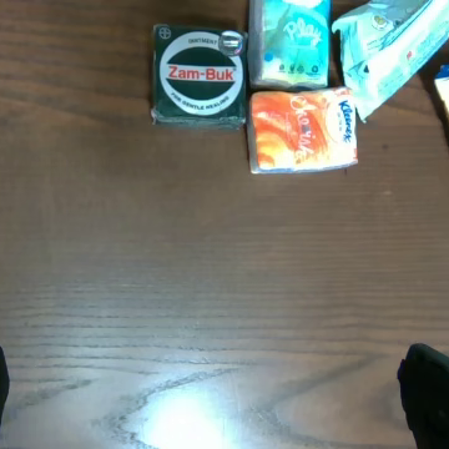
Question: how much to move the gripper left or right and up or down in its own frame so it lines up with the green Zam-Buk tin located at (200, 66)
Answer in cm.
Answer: Move 0.1 centimetres left and 4.9 centimetres up.

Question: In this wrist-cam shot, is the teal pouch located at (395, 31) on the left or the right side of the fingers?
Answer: My answer: right.

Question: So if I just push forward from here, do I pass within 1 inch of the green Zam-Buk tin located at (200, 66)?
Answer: No.

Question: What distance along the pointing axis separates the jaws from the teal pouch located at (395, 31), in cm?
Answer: About 22.5 centimetres, forward only.

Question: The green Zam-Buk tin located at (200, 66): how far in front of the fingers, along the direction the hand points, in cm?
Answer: 21.8 centimetres.

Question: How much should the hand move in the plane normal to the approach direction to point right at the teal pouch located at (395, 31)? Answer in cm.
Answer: It's 12.9 centimetres right and 7.0 centimetres up in the gripper's frame.

